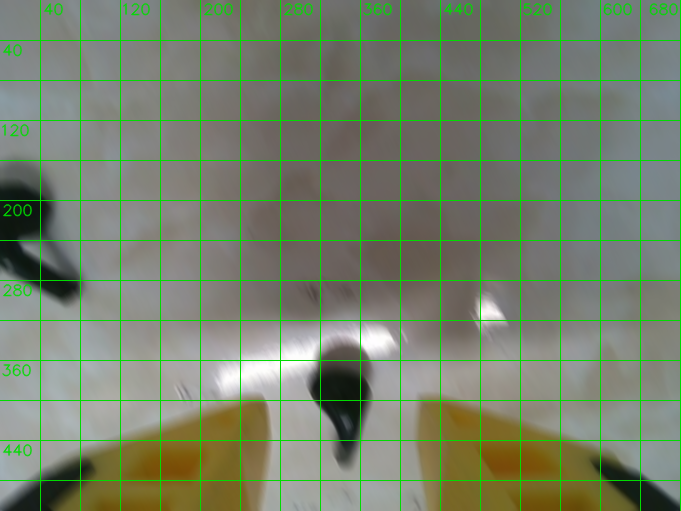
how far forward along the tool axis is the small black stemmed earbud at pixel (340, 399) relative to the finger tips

Approx. 1.1 centimeters.

